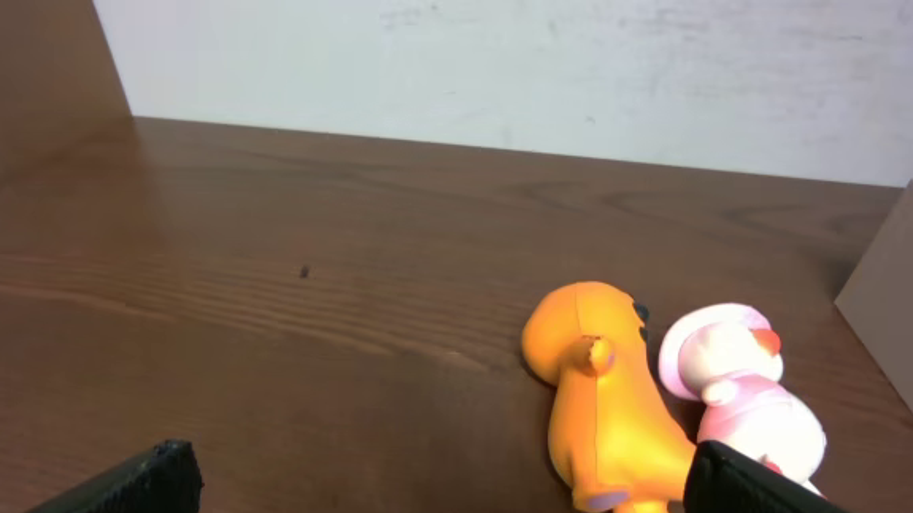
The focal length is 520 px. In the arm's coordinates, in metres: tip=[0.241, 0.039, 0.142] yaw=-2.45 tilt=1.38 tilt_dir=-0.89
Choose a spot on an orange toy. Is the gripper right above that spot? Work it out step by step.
Orange toy: at (623, 450)
Spot straight below the gripper: below the image
Gap right in the image ~ 0.086 m
Gap up in the image ~ 0.080 m
Image right, in the arm's axes = (cos(yaw), sin(yaw)) = (cos(-2.45), sin(-2.45)) = (-0.770, -0.638)
Image up, in the arm's axes = (-sin(yaw), cos(yaw)) = (0.638, -0.770)
Move = gap right * image right + gap up * image up = 0.086 * (-0.770, -0.638) + 0.080 * (0.638, -0.770) = (-0.015, -0.116) m
New position = tip + move = (0.241, 0.039) + (-0.015, -0.116) = (0.226, -0.077) m
Distance to move = sqrt((-0.015)**2 + (-0.116)**2) = 0.117 m
Lined up (within 0.02 m)? 0.117 >= 0.02, so no
